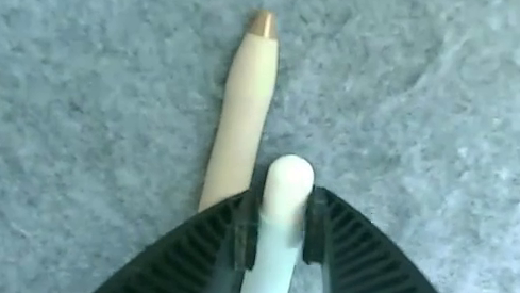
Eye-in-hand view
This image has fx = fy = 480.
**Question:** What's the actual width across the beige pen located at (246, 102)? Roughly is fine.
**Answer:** My estimate is 1 cm.

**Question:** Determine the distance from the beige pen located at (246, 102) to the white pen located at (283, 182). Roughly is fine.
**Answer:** They're about 2 cm apart.

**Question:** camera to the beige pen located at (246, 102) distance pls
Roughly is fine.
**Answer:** I'd estimate 11 cm.

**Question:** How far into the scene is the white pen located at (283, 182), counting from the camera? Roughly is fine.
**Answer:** Somewhere near 11 cm.

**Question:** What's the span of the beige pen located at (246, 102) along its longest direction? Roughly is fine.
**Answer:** My estimate is 5 cm.

